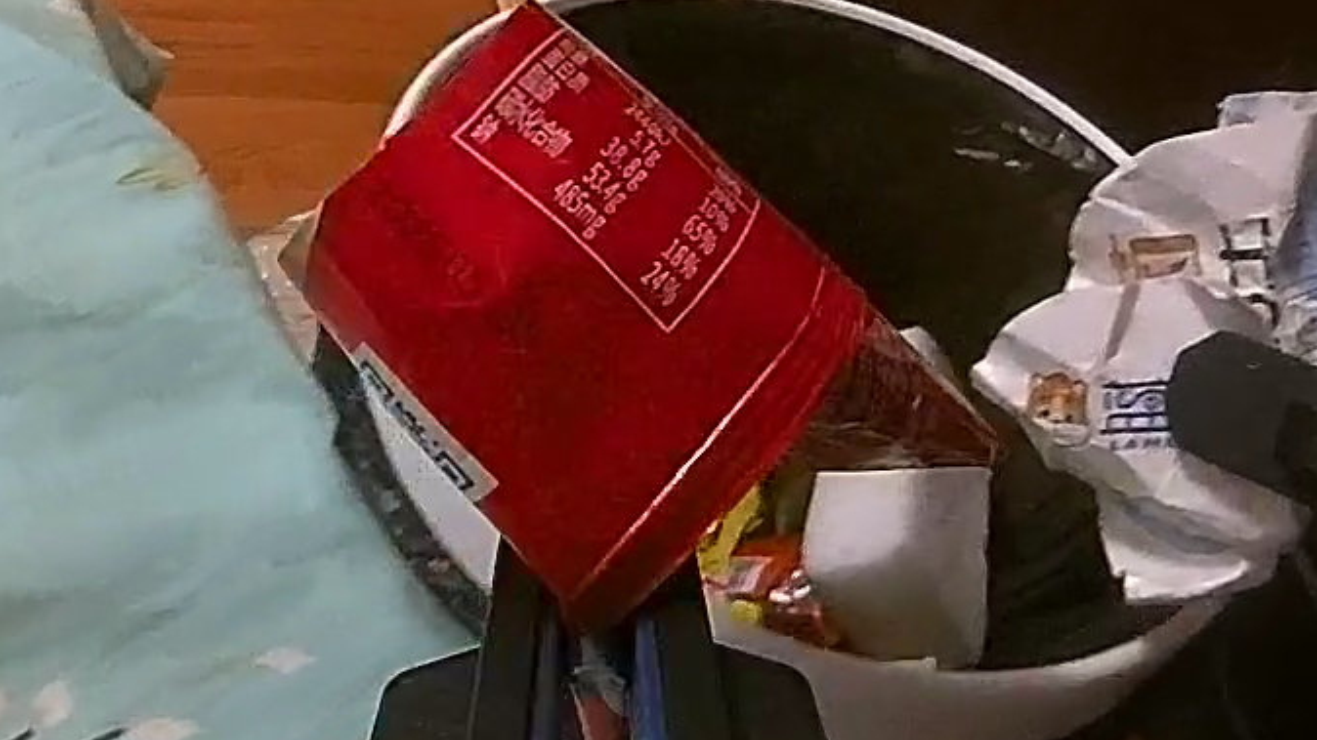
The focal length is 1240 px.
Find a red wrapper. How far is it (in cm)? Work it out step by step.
Location: (548, 280)
Edge pixels: (475, 500), (774, 211)
Apparent size = sqrt((774 - 475)^2 + (500 - 211)^2) = 416 px
Physical size ≈ 3.5 cm
Depth = focal length * physical size / apparent size = 1240 * 3.5 / 416 = 10.4 cm
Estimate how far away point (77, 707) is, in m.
0.17
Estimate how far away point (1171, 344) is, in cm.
15.5
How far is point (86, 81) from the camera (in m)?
0.26
